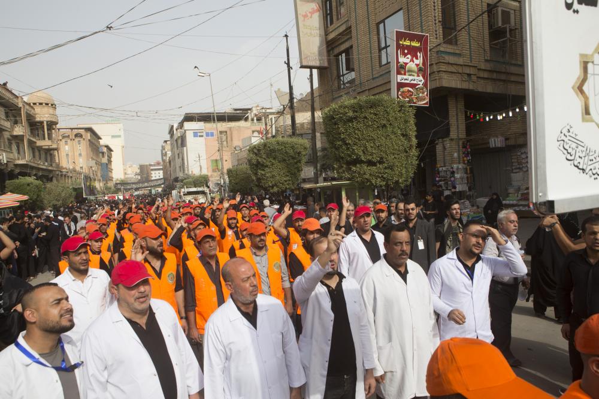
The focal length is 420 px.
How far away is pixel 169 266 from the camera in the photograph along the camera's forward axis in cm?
520

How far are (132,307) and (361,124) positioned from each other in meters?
12.1

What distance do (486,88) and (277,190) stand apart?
39.7ft

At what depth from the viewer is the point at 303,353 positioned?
3.55 meters

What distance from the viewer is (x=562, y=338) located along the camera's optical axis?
5.87 metres

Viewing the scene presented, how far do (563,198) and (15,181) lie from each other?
33.7 meters

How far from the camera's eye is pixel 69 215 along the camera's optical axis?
1767 centimetres

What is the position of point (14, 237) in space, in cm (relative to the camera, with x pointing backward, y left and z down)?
(-1070, 727, 97)

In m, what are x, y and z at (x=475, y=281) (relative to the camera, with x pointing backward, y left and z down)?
(-4.00, -1.68, 0.79)

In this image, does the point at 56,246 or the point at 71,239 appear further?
the point at 56,246

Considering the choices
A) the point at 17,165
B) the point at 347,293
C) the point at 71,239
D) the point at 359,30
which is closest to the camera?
the point at 347,293

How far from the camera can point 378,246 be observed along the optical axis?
5.41 meters

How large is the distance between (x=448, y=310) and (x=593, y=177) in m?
2.31

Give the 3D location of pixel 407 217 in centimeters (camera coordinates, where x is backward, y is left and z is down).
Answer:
(-679, -175, 30)

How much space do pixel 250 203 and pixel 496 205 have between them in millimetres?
8975

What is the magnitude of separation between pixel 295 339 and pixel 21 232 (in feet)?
40.6

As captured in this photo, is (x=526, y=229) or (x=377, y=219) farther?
(x=526, y=229)

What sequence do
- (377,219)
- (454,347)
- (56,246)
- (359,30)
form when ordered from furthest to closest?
(359,30), (56,246), (377,219), (454,347)

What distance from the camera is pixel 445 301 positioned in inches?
161

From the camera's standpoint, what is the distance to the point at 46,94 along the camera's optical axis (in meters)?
59.1

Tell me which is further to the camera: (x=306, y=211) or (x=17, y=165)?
(x=17, y=165)

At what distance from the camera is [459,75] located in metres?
17.1

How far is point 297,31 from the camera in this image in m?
23.0
